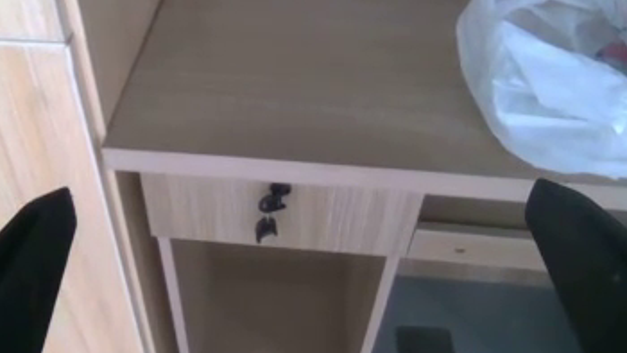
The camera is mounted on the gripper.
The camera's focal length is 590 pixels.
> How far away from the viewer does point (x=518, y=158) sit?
about 542 mm
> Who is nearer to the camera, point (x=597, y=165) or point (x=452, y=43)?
point (x=597, y=165)
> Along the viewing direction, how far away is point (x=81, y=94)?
about 466 mm
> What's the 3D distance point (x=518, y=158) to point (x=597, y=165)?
about 61 mm
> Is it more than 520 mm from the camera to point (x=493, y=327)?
yes
